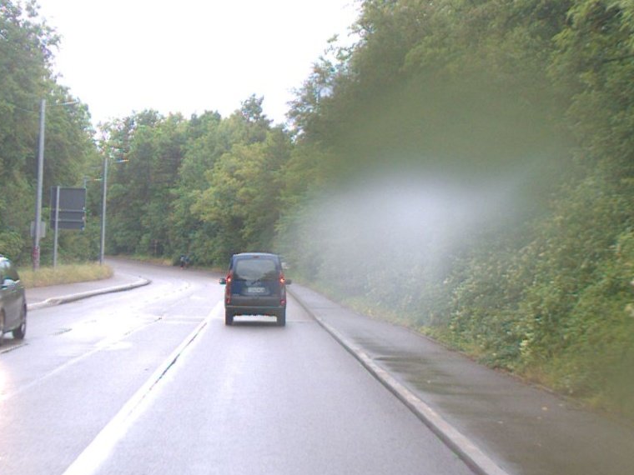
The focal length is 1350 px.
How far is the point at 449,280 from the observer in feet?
87.5

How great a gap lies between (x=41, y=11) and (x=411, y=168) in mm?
38003

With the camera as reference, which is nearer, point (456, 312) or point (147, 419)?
point (147, 419)

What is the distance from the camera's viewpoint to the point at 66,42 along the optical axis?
72.5 m

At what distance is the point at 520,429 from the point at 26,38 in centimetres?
6096

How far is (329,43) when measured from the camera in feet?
221

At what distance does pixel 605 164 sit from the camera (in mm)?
17042

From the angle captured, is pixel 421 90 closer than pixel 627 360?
No

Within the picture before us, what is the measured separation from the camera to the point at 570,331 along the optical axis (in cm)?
1547

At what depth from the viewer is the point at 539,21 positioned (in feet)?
70.0

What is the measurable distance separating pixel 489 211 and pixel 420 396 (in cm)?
1130

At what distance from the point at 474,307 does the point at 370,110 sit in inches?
876

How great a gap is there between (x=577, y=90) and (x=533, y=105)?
0.70 m

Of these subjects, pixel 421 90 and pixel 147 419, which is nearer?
pixel 147 419

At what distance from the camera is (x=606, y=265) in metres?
16.5

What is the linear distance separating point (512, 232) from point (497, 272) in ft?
5.90

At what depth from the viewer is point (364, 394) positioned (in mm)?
16025

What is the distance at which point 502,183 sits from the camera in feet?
85.1

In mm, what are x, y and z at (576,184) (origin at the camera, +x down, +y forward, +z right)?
(-778, 20723, 3984)

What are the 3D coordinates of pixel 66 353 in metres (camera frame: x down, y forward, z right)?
(1.81, 21.89, -4.09)

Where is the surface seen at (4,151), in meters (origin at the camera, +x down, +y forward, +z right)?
(-4.31, 70.80, -16.45)

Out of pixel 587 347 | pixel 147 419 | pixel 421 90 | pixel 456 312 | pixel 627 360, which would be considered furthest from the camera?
pixel 421 90

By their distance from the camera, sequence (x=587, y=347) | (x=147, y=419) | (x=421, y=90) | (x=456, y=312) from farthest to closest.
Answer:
(x=421, y=90) → (x=456, y=312) → (x=587, y=347) → (x=147, y=419)
